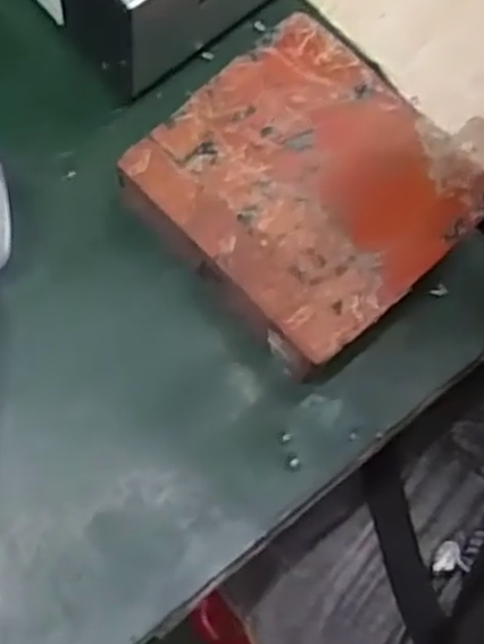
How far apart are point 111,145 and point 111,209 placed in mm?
42

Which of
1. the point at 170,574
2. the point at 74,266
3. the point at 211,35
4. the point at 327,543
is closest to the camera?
the point at 170,574

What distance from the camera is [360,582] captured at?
20.81 inches

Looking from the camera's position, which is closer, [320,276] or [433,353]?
[320,276]

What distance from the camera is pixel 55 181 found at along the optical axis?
444 millimetres

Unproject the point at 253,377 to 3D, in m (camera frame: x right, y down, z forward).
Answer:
(0.005, 0.029, 0.426)

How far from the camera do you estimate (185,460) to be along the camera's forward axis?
408 mm

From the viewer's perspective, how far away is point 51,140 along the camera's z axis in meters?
0.461

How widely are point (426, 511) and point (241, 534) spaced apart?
0.587 ft

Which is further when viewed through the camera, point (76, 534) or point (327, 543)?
point (327, 543)

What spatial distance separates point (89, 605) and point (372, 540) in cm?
22.4

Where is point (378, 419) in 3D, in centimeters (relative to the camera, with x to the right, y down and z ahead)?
(6.7, 5.0, 42.3)

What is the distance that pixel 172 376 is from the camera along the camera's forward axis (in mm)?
424

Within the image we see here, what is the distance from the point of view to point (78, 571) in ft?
1.258

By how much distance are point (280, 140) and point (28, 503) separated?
219mm

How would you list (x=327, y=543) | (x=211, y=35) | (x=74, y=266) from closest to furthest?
(x=74, y=266), (x=211, y=35), (x=327, y=543)

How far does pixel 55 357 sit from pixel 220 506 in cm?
11.3

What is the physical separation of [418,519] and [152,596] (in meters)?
0.215

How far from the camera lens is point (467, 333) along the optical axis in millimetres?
447

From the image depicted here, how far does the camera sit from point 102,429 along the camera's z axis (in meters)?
0.412

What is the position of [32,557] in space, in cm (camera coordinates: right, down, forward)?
(-10.1, 11.5, 38.5)

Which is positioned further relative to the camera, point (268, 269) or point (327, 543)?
point (327, 543)

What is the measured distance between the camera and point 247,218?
406mm
